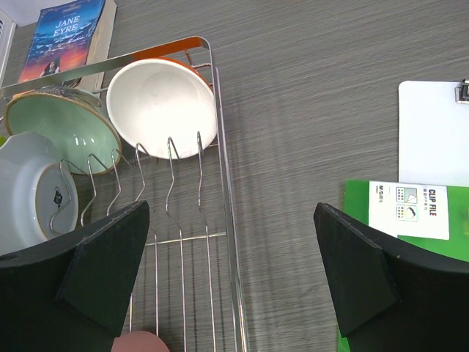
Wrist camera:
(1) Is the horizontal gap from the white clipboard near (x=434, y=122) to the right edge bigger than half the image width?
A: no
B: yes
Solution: A
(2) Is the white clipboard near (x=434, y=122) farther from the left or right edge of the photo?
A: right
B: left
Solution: B
